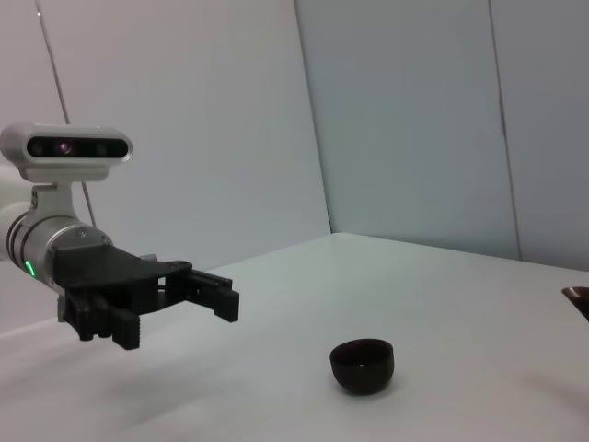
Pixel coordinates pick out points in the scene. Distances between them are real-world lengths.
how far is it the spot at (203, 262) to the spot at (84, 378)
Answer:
Roughly 36.8cm.
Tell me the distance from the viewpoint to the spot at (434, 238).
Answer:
Roughly 83.5cm.
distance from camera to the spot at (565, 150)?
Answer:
Roughly 62.7cm.
